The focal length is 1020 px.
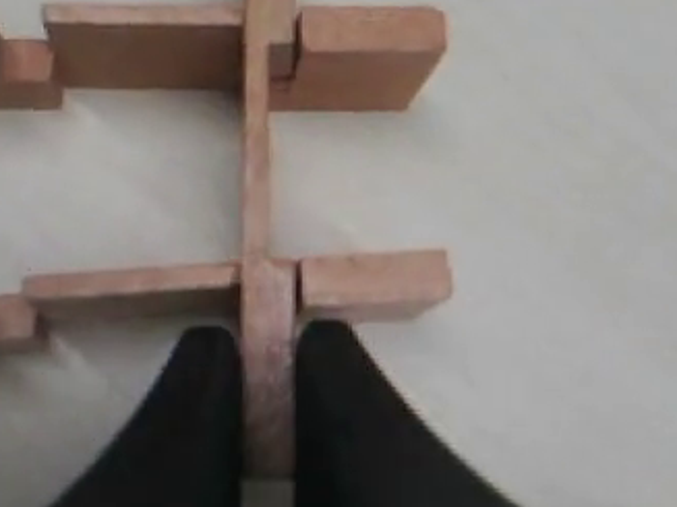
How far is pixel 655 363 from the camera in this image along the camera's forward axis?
14.8 centimetres

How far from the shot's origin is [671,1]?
16.0 centimetres

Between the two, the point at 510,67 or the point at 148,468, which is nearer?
the point at 148,468

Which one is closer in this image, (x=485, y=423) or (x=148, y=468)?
(x=148, y=468)

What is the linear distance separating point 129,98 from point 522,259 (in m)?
0.060

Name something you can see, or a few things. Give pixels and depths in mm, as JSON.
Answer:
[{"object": "wooden lattice puzzle", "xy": [148, 46], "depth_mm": 127}, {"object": "cross stick", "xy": [257, 123], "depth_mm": 121}]

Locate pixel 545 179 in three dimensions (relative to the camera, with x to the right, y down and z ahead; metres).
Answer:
(0.030, -0.011, 0.151)

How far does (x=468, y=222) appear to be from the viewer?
0.485ft

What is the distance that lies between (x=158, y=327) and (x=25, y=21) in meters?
0.049

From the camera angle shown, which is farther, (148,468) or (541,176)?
(541,176)

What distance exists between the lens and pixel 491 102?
0.152m

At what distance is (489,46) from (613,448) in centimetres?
5.9

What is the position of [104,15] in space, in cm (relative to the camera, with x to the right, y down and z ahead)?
(-2.8, -2.9, 11.9)

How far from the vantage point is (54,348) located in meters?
0.136

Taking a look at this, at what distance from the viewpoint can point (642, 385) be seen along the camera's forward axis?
0.147m

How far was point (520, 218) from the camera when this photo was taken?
14.9cm

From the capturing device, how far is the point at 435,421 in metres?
0.142

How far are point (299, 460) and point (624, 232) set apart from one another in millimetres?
69
